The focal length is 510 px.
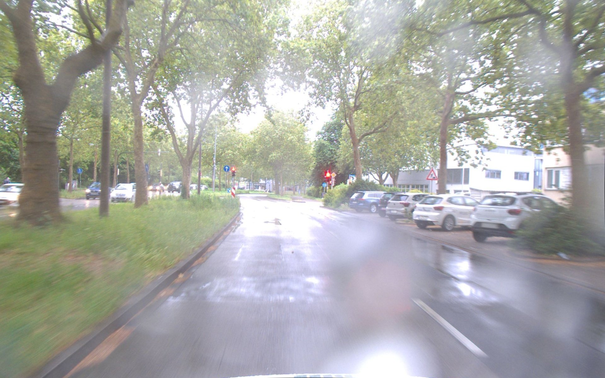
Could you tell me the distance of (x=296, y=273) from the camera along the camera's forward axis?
8814 millimetres

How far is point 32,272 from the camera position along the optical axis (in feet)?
18.9

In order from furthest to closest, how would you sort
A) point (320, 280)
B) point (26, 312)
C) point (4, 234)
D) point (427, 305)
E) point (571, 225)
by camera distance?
point (571, 225), point (4, 234), point (320, 280), point (427, 305), point (26, 312)

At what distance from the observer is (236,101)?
4303 cm

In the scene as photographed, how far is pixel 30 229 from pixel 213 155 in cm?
6998

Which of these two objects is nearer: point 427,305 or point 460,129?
point 427,305

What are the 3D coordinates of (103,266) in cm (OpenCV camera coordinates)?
(-283, 107, 708)

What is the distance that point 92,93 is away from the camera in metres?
36.2

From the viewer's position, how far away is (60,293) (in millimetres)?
5377

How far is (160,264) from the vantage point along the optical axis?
808 centimetres

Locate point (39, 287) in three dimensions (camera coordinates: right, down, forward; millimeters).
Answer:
(-2943, 1059, 5582)

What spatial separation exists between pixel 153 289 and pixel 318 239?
8.38 m

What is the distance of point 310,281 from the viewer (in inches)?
308

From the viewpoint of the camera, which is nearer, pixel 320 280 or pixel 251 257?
pixel 320 280

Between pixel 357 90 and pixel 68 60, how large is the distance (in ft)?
98.4

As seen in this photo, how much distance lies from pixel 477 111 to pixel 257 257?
21.8m

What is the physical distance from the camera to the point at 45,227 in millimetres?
10636

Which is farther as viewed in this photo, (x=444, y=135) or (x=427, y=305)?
(x=444, y=135)

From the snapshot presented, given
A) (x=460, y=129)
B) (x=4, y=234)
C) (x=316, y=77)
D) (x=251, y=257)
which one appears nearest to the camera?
(x=4, y=234)

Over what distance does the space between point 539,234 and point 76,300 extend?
1117cm

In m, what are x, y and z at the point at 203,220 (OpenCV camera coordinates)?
(-3.23, 1.02, 15.85)

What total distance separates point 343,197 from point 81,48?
29489mm

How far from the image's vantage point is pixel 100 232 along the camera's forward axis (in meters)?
9.12
